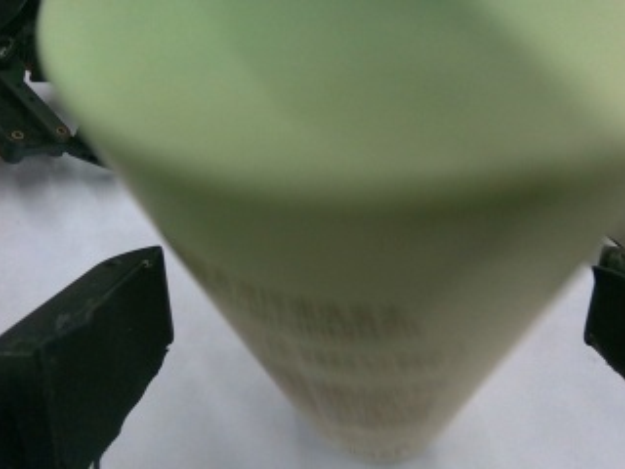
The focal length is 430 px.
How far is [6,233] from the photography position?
0.277 metres

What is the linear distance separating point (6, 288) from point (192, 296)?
0.112m

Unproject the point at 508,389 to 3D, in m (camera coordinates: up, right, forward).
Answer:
(-0.071, 0.089, 0.187)

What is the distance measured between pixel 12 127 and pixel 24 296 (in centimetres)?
9.3

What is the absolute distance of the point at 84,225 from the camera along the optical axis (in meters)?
0.273

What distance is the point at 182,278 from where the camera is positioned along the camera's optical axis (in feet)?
0.793

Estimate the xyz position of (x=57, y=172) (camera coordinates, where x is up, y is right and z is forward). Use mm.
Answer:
(42, -175, 303)

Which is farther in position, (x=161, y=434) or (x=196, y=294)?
(x=196, y=294)

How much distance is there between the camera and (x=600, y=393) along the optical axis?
7.10 inches

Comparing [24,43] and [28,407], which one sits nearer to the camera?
[28,407]

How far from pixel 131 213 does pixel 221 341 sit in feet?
0.360

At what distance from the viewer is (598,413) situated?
176 mm

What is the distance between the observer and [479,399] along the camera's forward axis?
0.187m

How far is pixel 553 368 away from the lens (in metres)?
0.189

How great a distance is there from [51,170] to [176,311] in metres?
0.156

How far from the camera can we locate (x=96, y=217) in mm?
275

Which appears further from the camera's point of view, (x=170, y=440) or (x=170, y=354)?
(x=170, y=354)
